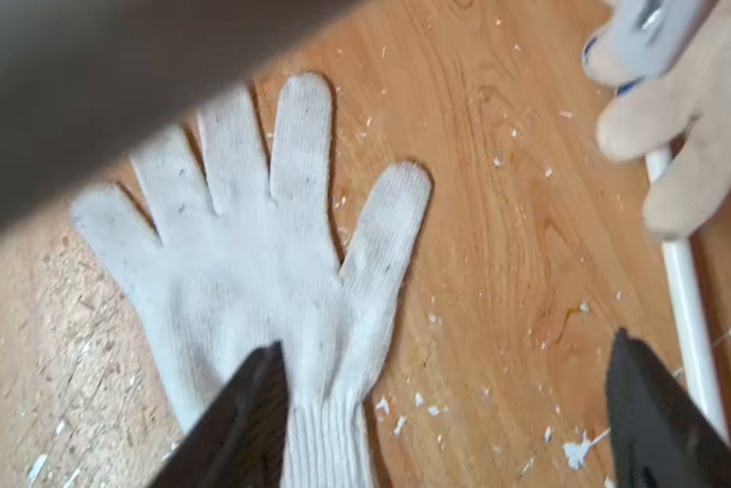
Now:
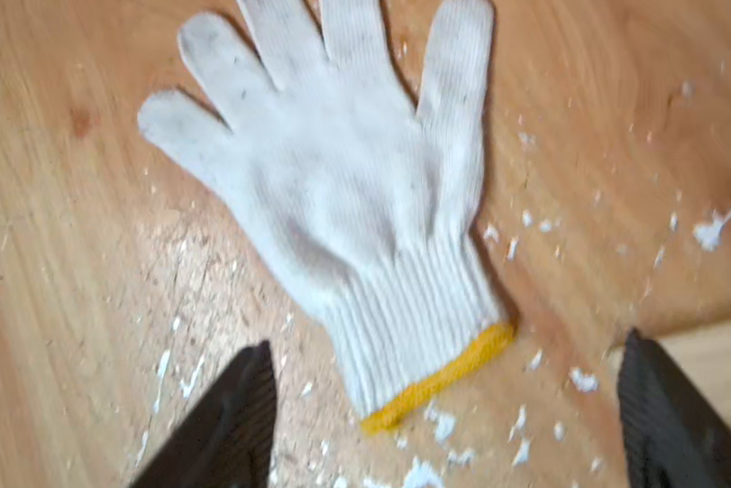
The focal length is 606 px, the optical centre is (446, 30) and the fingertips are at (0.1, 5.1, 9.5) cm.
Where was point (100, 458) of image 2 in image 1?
out of view
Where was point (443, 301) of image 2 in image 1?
[324, 469]
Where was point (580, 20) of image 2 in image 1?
[506, 216]
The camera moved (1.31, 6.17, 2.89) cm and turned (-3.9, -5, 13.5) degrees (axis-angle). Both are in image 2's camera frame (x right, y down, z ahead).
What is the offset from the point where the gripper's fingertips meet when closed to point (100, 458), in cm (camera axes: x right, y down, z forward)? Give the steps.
In image 1: out of view, so can't triangulate
Depth by eye ≈ 26.8 cm
Right of the camera ≈ -15.3 cm
Down from the camera ≈ 17.7 cm
From the fingertips = (right, down, depth) - fingertips = (-15.3, 17.7, 26.8) - (0.1, 5.1, 9.5) = (-15.4, 12.6, 17.3) cm
Between the fingers? no
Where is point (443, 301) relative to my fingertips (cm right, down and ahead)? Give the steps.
In image 1: (324, 469)
Lens distortion: small, but non-square pixels can throw off triangulation
Depth by eye ≈ 25.6 cm
Right of the camera ≈ -0.2 cm
Down from the camera ≈ 10.7 cm
From the fingertips = (right, down, depth) - fingertips = (-0.2, 10.7, 25.6) - (0.1, 5.1, 9.5) = (-0.3, 5.6, 16.1) cm
Between the fingers? no
